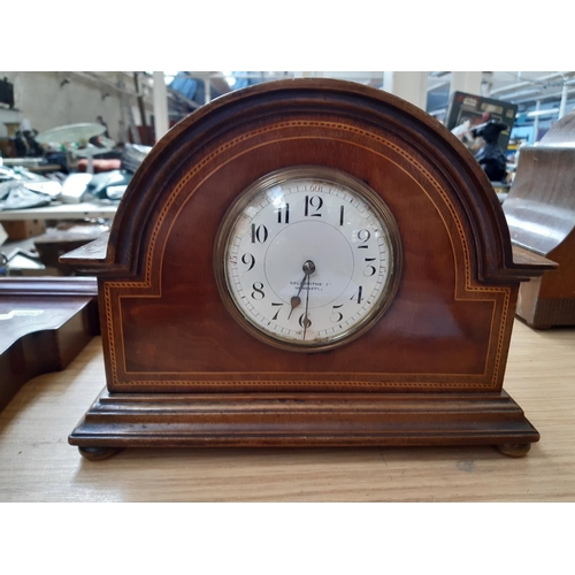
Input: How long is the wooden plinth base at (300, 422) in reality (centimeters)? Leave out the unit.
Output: 23.9
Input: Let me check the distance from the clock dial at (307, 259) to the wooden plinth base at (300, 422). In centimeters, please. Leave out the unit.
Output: 8.7
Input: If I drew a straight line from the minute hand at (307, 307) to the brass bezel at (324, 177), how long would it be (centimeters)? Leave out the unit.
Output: 7.0
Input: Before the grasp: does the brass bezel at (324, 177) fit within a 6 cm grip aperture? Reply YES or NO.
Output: NO.
